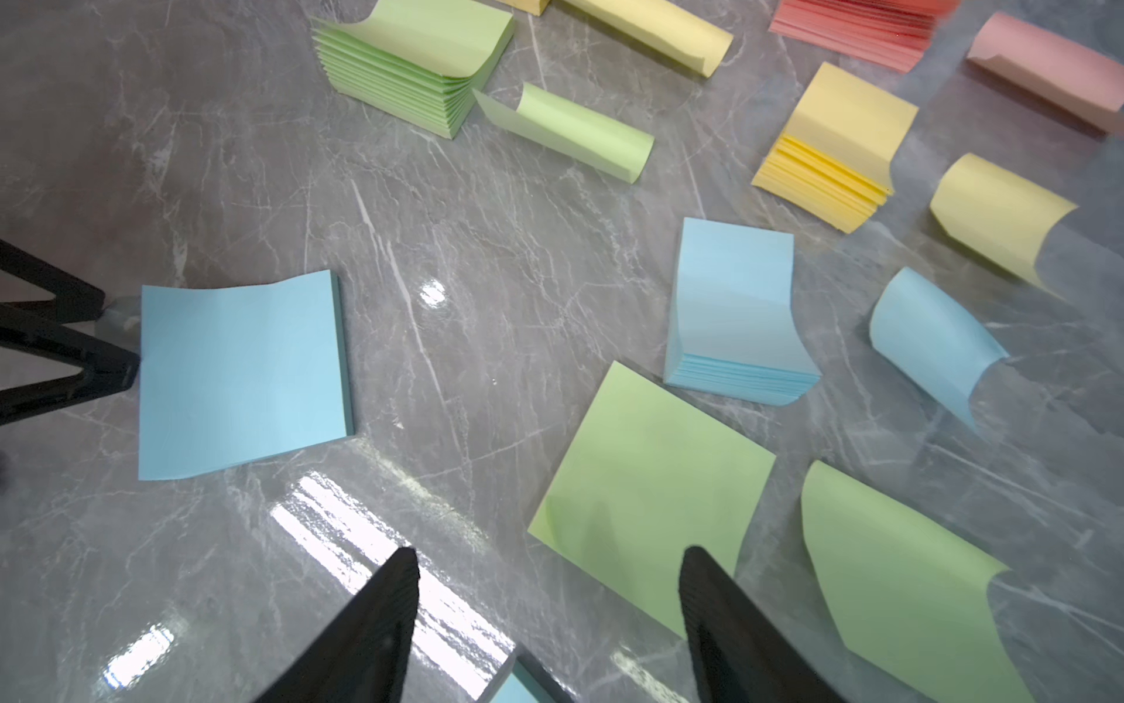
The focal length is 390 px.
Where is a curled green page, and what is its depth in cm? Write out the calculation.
Position in the image: (900, 579)
Edge pixels: (874, 664), (953, 533)
Span in pixels = sqrt((953 - 874)**2 + (664 - 533)**2) = 153 px
True span ~ 5.9 cm
Distance from the camera = focal length * true span / span in pixels = 390 * 5.9 / 153 = 15.0 cm
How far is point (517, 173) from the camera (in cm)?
20.9
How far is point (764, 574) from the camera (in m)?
0.162
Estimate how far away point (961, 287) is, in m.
0.187
